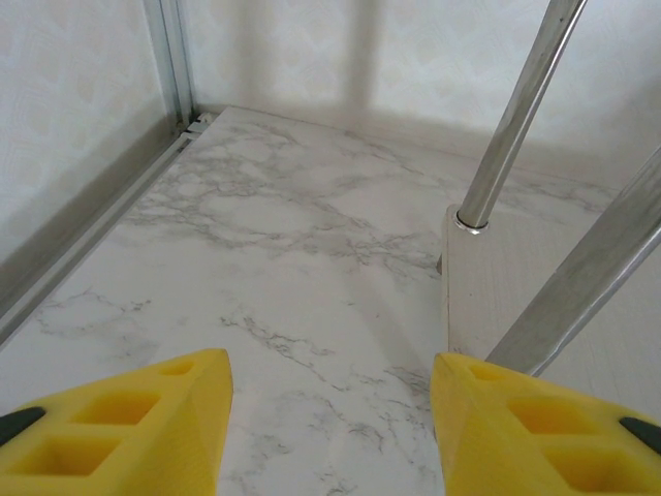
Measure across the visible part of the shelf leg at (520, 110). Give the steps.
True size ≈ 1.8 cm
Edges: (507, 105), (533, 116)
Size in pixels = √((533 - 507)² + (116 - 105)²) = 28 px
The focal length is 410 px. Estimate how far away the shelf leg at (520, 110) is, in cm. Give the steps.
Depth = focal length · true size / size in pixels = 410 · 1.8 / 28 = 26.4 cm
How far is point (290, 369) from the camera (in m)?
0.311
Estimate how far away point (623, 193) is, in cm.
13.7
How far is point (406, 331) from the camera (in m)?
0.344
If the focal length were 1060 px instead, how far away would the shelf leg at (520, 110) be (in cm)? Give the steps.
Depth = focal length · true size / size in pixels = 1060 · 1.8 / 28 = 68.1 cm
